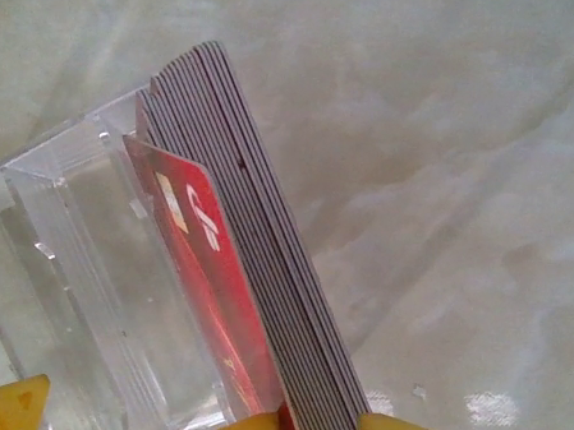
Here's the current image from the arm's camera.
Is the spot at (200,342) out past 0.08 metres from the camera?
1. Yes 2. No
1
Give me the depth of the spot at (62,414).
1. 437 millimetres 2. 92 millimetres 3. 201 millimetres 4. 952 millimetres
3
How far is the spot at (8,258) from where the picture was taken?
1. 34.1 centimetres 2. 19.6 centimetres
2
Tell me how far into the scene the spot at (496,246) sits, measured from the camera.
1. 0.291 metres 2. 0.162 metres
2
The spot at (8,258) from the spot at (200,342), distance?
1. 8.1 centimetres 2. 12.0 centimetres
1
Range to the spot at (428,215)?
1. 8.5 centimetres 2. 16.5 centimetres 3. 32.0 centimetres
2
